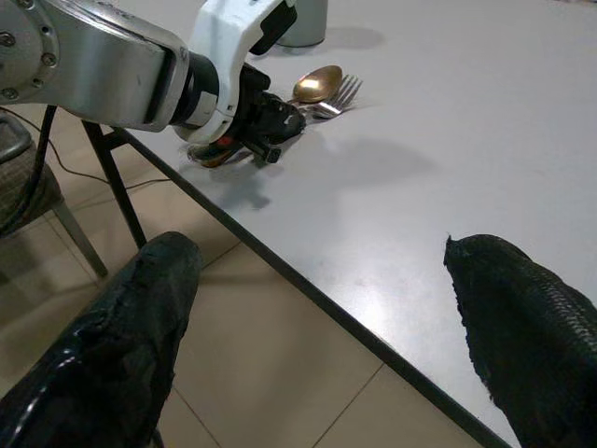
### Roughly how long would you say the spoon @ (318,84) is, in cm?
5.4 cm or so.

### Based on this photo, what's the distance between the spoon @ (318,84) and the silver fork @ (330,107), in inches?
About 1.2 in, straight-line.

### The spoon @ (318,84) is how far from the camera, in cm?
About 38.1 cm from the camera.

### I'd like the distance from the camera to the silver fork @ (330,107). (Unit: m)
0.372 m or so.

